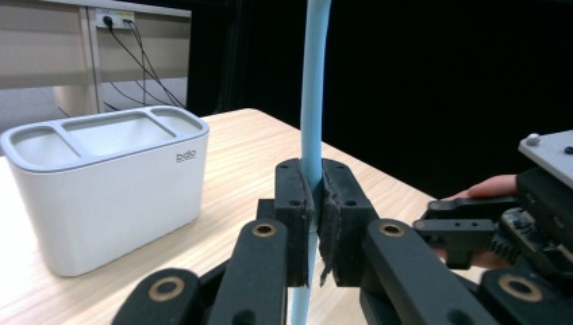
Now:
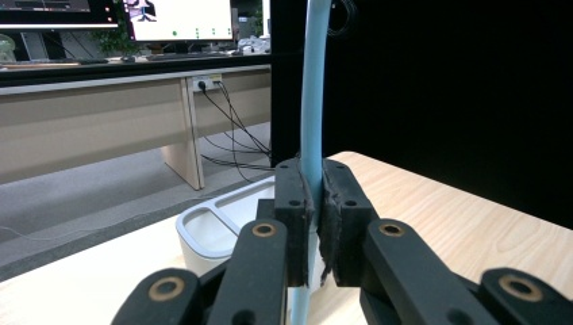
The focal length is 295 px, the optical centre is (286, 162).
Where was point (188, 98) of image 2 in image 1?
[89, 33]
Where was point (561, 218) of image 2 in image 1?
[426, 190]
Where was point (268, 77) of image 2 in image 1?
[187, 28]
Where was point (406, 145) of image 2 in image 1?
hidden
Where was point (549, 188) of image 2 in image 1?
[421, 165]
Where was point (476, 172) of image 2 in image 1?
[371, 147]
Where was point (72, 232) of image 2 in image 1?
out of view
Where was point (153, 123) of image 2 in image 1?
[40, 56]
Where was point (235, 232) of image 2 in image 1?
[77, 151]
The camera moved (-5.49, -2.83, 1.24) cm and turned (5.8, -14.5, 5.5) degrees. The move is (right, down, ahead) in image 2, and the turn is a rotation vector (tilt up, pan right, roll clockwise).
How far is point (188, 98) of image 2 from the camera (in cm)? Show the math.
Same point in image 1: (89, 33)
Lens distortion: small
Corrected for the turn = (89, 33) rotated by (-5.8, 14.5, -5.5) degrees = (179, 93)
Shift in x = 179 - 188 = -9 px, too small to triangulate
Estimated depth: about 152.3 cm
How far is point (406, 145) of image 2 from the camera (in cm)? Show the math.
Same point in image 1: hidden, so can't triangulate
Estimated depth: about 119.7 cm
